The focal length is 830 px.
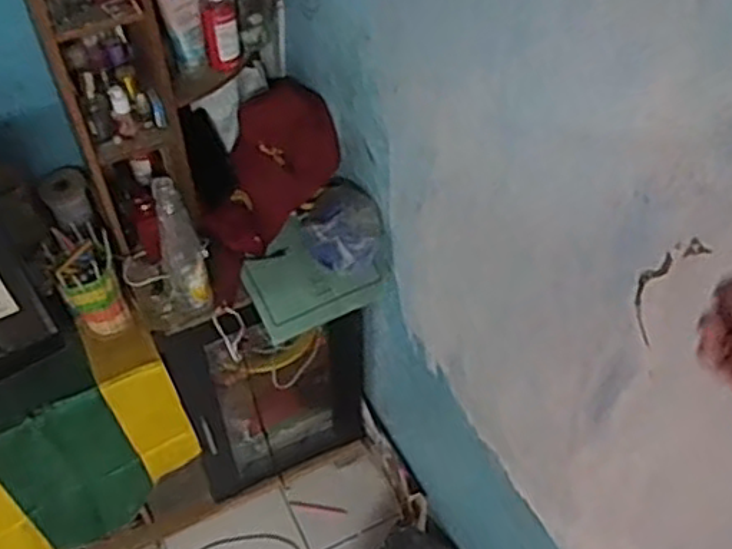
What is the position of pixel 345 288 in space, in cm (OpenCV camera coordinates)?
(-3.4, 2.4, 140.8)

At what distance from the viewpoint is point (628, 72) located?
69.5 centimetres

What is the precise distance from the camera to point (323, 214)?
1.417 metres

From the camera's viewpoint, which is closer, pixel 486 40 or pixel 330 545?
pixel 486 40

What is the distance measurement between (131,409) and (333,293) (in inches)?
16.01

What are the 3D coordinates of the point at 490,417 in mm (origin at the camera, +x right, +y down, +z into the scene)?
(189, 218, 1263)

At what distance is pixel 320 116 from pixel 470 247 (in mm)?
469

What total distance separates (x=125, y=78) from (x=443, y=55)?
0.537 m

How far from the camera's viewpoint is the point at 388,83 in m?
1.150

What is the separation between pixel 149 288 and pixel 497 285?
0.648 metres

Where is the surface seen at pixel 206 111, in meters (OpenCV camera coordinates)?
(-0.294, -0.302, 1.518)

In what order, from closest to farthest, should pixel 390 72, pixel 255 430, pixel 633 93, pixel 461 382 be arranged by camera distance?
pixel 633 93
pixel 390 72
pixel 461 382
pixel 255 430

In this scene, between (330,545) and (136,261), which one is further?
(330,545)

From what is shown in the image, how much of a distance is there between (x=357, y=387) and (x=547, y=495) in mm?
701

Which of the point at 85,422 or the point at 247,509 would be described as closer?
the point at 85,422

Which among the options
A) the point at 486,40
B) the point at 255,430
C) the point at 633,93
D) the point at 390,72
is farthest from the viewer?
the point at 255,430

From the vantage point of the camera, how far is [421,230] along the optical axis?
122.4 cm

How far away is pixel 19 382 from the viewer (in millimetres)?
1368

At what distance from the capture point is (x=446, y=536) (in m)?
1.695

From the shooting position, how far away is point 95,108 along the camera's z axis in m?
1.258

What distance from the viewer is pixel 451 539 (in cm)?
165.3

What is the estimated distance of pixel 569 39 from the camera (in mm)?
747

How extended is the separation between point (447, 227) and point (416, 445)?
66.8 cm
